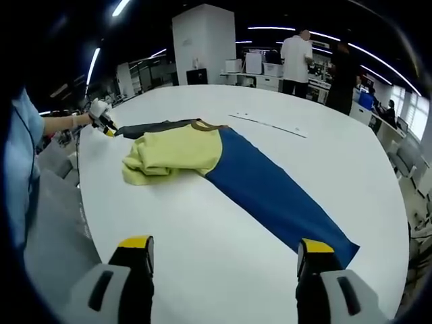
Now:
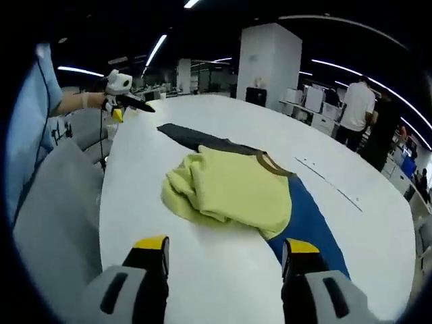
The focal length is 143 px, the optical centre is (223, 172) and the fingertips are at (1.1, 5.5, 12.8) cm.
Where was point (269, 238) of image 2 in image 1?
[205, 174]
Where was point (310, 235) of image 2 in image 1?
[243, 163]
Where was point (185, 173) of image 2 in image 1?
[135, 153]
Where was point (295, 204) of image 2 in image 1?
[226, 146]
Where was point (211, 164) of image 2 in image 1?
[154, 141]
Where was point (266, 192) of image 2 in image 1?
[200, 145]
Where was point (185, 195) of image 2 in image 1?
[139, 168]
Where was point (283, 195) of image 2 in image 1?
[215, 142]
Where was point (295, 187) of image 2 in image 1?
[226, 134]
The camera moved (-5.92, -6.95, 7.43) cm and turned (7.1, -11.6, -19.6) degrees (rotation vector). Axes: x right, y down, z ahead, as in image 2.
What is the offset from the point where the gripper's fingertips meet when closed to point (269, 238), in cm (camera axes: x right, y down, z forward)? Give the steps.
Match in image 1: (205, 174)
Lens distortion: too large to triangulate
Estimated depth ≈ 20.1 cm
Right of the camera ≈ 7.4 cm
Down from the camera ≈ 10.6 cm
From the fingertips = (right, down, depth) − fingertips = (7.4, 10.6, 20.1) − (1.1, 5.5, 12.8) = (6.3, 5.1, 7.3) cm
Between the fingers? no
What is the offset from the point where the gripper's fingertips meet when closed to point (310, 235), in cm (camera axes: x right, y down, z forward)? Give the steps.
Match in image 1: (243, 163)
Lens distortion: too large to triangulate
Estimated depth ≈ 20.3 cm
Right of the camera ≈ 15.6 cm
Down from the camera ≈ 11.3 cm
From the fingertips = (right, down, depth) − fingertips = (15.6, 11.3, 20.3) − (1.1, 5.5, 12.8) = (14.5, 5.8, 7.5) cm
Between the fingers? no
